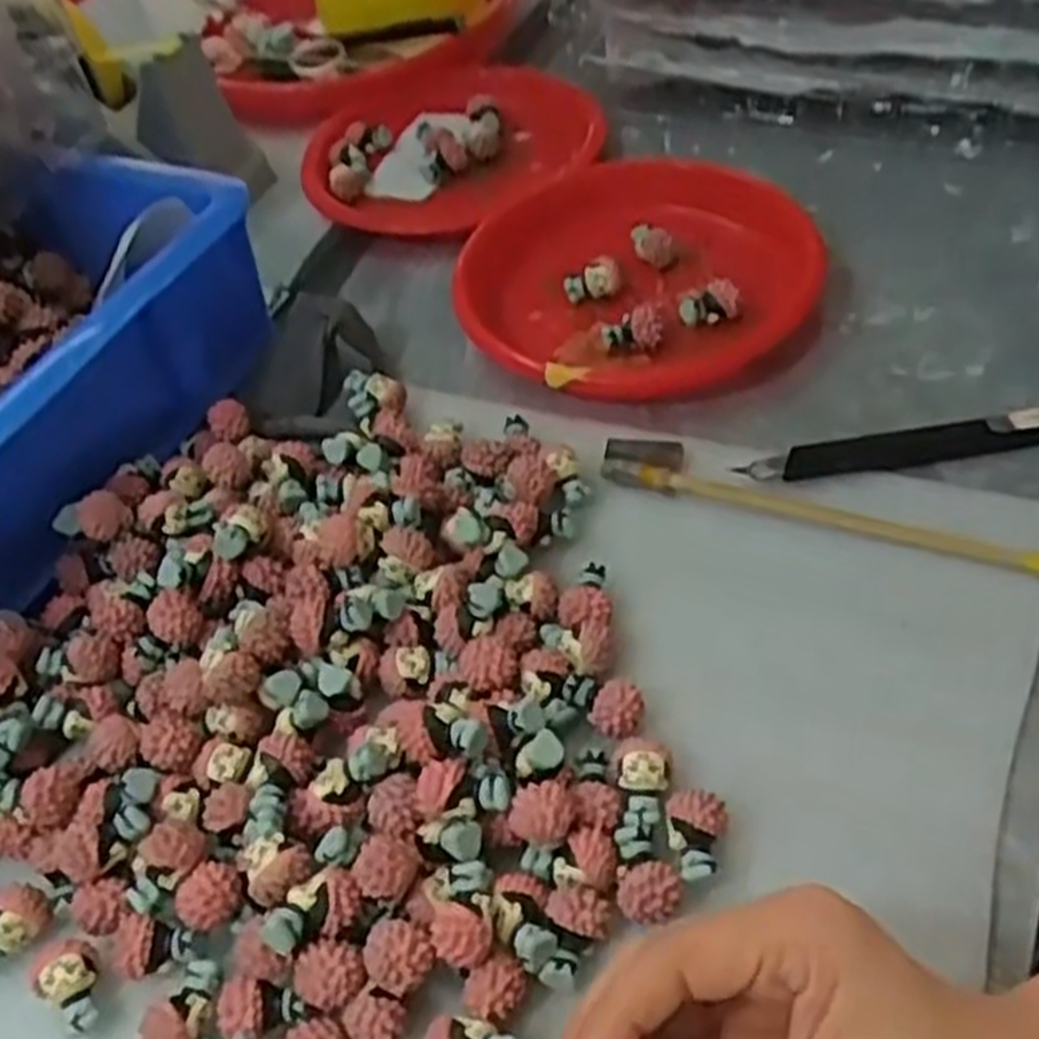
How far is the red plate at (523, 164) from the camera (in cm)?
63.4
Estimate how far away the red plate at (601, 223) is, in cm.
52.1
